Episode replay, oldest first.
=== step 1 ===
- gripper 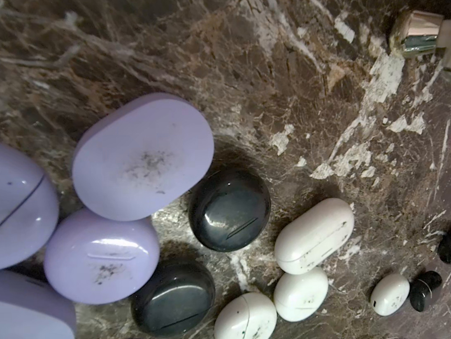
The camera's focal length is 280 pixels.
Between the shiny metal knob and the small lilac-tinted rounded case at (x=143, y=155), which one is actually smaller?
the shiny metal knob

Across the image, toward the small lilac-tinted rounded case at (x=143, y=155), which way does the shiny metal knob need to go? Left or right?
left

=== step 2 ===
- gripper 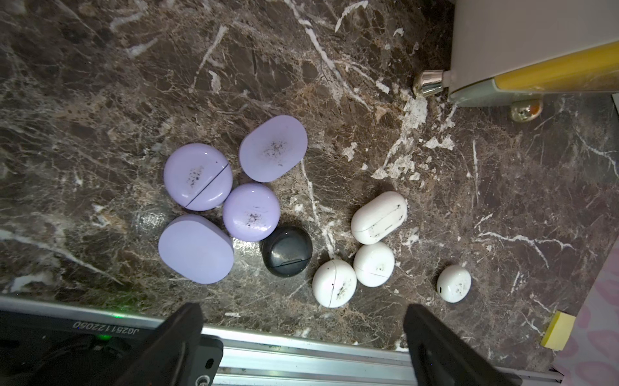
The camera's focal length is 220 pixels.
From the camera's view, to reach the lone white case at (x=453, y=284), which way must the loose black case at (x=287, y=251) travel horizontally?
right

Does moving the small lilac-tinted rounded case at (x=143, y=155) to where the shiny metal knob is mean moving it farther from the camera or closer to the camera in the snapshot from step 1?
farther

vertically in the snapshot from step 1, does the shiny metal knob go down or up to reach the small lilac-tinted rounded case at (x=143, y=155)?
down

